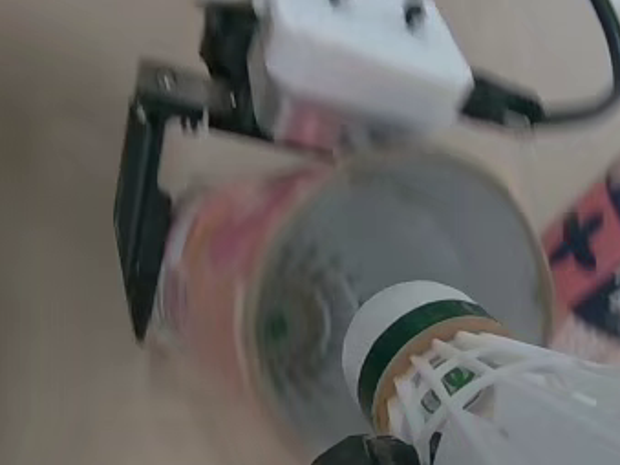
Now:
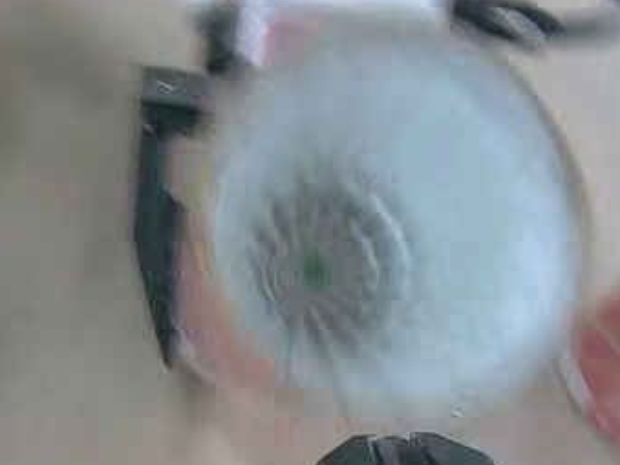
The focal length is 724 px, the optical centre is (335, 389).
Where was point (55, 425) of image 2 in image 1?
[53, 412]
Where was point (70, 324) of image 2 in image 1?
[46, 315]
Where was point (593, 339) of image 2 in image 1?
hidden
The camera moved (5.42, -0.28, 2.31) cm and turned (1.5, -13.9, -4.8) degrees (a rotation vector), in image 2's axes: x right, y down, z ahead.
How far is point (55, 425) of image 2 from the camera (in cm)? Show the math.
Match in image 1: (53, 412)
Lens distortion: small
With the camera's turn undone = (53, 412) rotated by (-1.5, 13.9, 4.8) degrees = (239, 414)
Disparity in x = 239 - 55 = 184 px
Pixels from centre = 239 - 335 = -96 px
Depth = (focal length · move right - pixels from centre · move ahead) / disparity = (724 · 5.42 - (-96) · 2.31) / 184 = (3924.08 - (-221.76)) / 184 = 4145.84 / 184 = 22.5 cm
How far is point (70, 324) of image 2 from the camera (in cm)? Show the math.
Match in image 1: (46, 315)
Lens distortion: small
With the camera's turn undone = (46, 315) rotated by (-1.5, 13.9, 4.8) degrees = (241, 323)
Disparity in x = 241 - 70 = 171 px
Pixels from centre = 241 - 335 = -94 px
Depth = (focal length · move right - pixels from centre · move ahead) / disparity = (724 · 5.42 - (-94) · 2.31) / 171 = (3924.08 - (-217.14)) / 171 = 4141.22 / 171 = 24.2 cm
